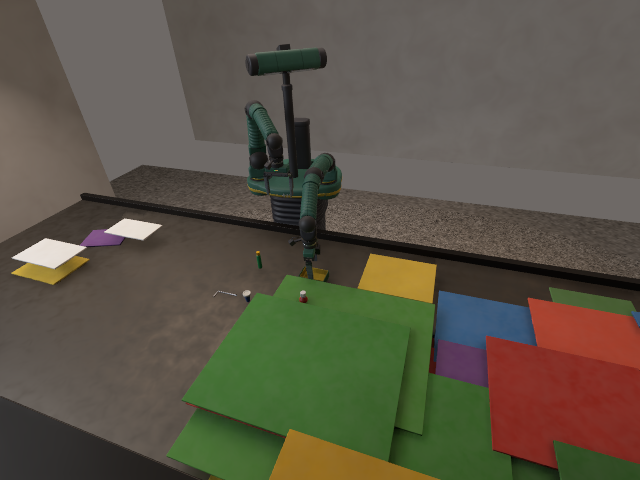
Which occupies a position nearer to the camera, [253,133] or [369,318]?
[369,318]

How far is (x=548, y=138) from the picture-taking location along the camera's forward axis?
14.497ft

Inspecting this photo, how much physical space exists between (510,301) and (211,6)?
17.767ft

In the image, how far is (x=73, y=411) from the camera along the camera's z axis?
1193 millimetres

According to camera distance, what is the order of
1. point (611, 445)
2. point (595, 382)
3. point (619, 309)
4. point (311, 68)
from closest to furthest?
point (611, 445) < point (595, 382) < point (619, 309) < point (311, 68)

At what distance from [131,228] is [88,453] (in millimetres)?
1951

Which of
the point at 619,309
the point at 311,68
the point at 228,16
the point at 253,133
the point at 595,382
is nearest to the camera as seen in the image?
the point at 595,382

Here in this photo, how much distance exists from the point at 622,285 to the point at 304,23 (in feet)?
15.089

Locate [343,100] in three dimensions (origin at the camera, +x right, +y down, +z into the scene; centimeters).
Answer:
(33.7, -200.2, 499.4)

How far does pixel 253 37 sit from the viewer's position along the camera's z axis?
4925 mm

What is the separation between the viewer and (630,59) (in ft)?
12.349

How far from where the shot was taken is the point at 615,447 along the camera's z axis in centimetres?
96.4

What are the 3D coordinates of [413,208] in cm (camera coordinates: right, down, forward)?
(105.3, -35.5, 392.0)

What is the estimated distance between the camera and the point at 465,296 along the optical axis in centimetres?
151.2

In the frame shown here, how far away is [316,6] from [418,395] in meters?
4.853

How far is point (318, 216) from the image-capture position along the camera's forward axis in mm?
2144

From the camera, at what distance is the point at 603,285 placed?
5.303ft

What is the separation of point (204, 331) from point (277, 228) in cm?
79.6

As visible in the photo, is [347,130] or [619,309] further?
[347,130]

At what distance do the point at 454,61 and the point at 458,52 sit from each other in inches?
4.04

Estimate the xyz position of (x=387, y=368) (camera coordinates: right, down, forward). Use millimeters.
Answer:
(227, 433, 1171)

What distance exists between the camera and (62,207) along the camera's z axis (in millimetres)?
3517

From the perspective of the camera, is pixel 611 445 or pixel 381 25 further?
pixel 381 25
